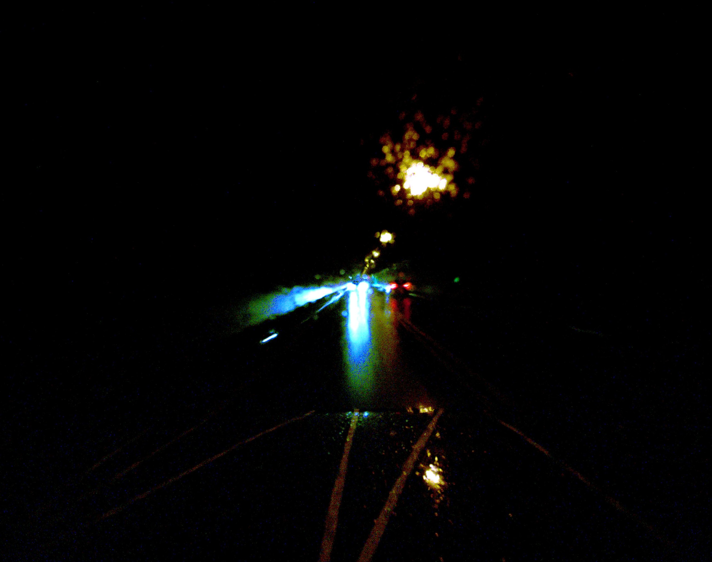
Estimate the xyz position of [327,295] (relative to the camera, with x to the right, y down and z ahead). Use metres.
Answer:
(-3.05, 1.21, 25.81)

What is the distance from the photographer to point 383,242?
2239cm

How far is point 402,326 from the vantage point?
867cm

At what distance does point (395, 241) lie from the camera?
23.1 m

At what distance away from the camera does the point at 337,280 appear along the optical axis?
39754 millimetres

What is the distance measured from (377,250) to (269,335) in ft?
71.6

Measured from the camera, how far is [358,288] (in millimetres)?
37233

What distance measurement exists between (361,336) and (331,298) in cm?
1454

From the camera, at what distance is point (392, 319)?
10.3 metres

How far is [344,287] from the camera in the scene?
51049mm

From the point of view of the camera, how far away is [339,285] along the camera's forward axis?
41.9m

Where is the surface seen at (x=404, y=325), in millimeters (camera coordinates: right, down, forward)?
(1699, 1500, 8975)

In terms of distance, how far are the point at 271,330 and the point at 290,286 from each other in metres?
4.99

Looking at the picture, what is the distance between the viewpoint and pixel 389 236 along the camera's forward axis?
1936 cm

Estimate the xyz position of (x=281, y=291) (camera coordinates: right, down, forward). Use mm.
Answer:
(-3404, 365, 11257)
